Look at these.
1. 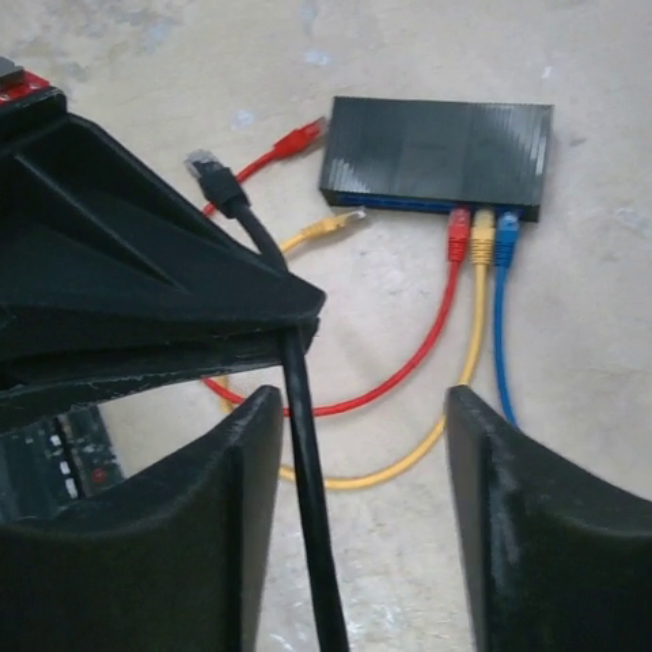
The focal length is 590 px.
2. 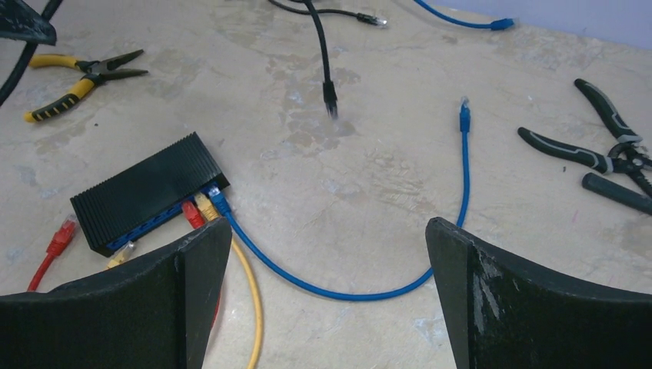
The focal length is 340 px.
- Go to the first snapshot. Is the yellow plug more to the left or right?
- right
